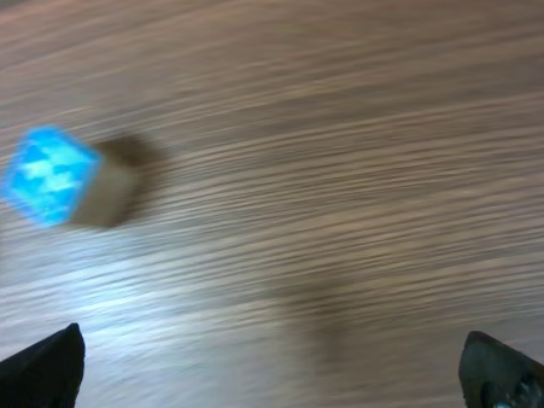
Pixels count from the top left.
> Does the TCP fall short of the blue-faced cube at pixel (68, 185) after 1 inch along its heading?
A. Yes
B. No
A
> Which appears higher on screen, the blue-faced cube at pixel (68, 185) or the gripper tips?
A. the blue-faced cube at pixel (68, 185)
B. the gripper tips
A
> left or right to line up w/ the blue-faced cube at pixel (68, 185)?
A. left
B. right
A
